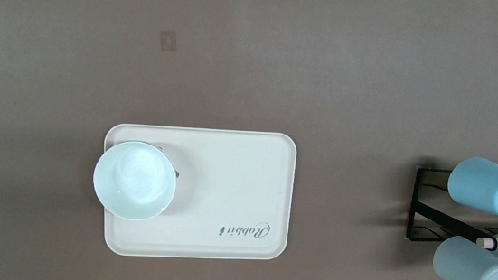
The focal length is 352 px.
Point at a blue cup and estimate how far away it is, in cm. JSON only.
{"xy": [482, 186], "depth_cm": 47.4}
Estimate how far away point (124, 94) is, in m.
0.544
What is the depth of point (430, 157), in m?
0.601
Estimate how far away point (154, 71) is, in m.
0.539
